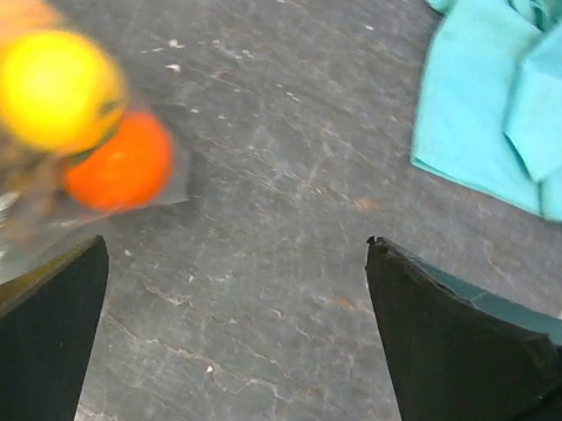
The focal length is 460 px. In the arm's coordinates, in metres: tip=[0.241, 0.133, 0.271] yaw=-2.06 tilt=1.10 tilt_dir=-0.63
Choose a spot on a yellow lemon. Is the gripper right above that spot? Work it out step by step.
Yellow lemon: at (58, 89)
Where the gripper would land: (157, 267)
Error right in the image: about -0.075 m
Error up in the image: about 0.100 m
Image right, in the arm's axes = (cos(yaw), sin(yaw)) = (cos(-2.06), sin(-2.06)) = (-0.470, -0.883)
Image up, in the arm's axes = (-sin(yaw), cos(yaw)) = (0.883, -0.470)
Move = error right * image right + error up * image up = -0.075 * (-0.470, -0.883) + 0.100 * (0.883, -0.470) = (0.124, 0.019) m
Goal = tip + move = (0.241, 0.133) + (0.124, 0.019) = (0.365, 0.152) m
Distance to move = sqrt(0.124^2 + 0.019^2) = 0.125 m
Lined up (within 0.02 m)? 0.125 >= 0.02, so no
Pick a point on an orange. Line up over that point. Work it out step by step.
Orange: at (126, 172)
Where the gripper would land: (157, 267)
Error right in the image: about -0.032 m
Error up in the image: about 0.061 m
Image right, in the arm's axes = (cos(yaw), sin(yaw)) = (cos(-2.06), sin(-2.06)) = (-0.470, -0.883)
Image up, in the arm's axes = (-sin(yaw), cos(yaw)) = (0.883, -0.470)
Move = error right * image right + error up * image up = -0.032 * (-0.470, -0.883) + 0.061 * (0.883, -0.470) = (0.069, 0.000) m
Goal = tip + move = (0.241, 0.133) + (0.069, 0.000) = (0.310, 0.133) m
Distance to move = sqrt(0.069^2 + 0.000^2) = 0.069 m
Already lined up (within 0.02 m)? 0.069 >= 0.02, so no
